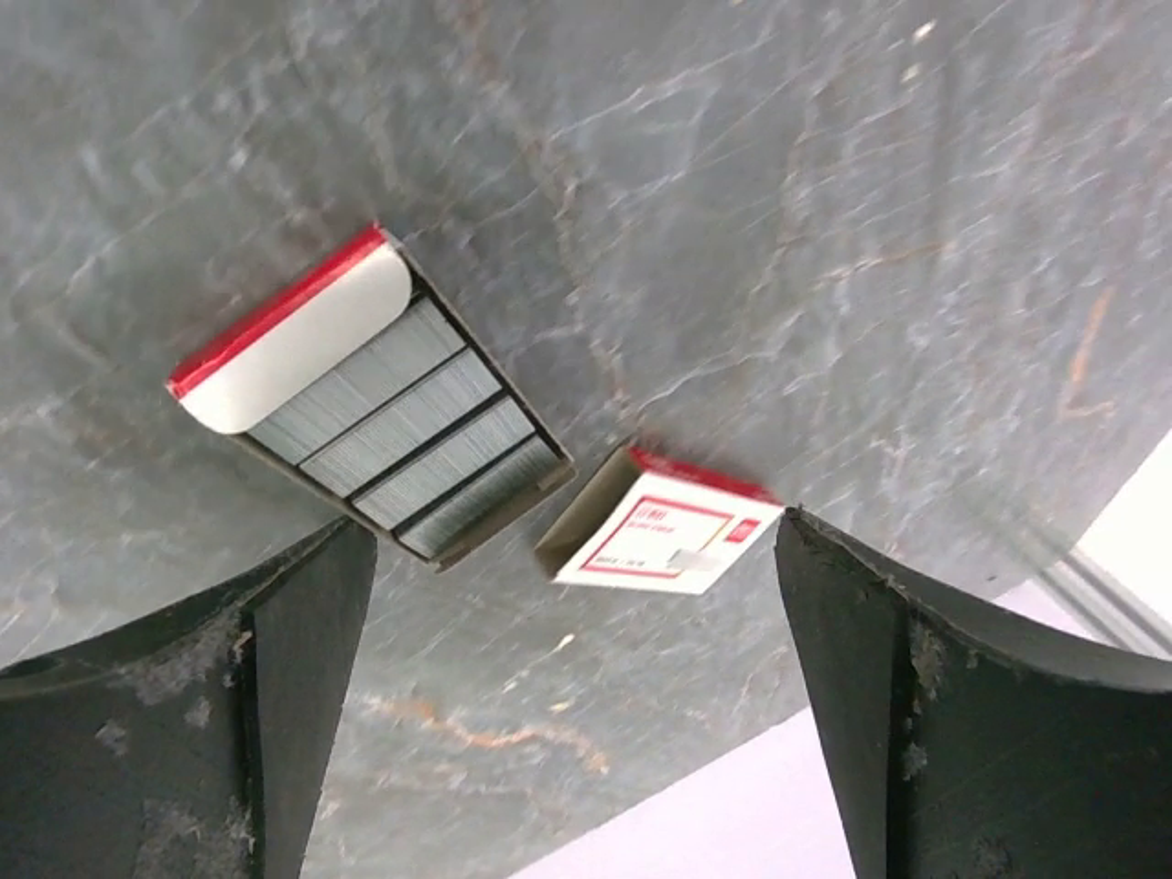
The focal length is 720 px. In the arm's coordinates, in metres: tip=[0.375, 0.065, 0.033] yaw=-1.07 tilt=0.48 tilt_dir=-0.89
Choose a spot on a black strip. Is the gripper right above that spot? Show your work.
Black strip: at (502, 394)
Going straight down, the gripper lands at: (546, 489)
Gap right in the picture ≈ -0.007 m
Gap up in the picture ≈ 0.030 m
Picture right, in the arm's axes = (cos(yaw), sin(yaw)) = (cos(-1.07), sin(-1.07)) = (0.480, -0.877)
Picture up, in the arm's axes = (-sin(yaw), cos(yaw)) = (0.877, 0.480)
Move = gap right * picture right + gap up * picture up = -0.007 * (0.480, -0.877) + 0.030 * (0.877, 0.480) = (0.023, 0.021) m
Goal = tip + move = (0.375, 0.065) + (0.023, 0.021) = (0.398, 0.086) m
Distance to move = sqrt(0.023^2 + 0.021^2) = 0.031 m
Lined up (within 0.02 m)? 0.031 >= 0.02, so no
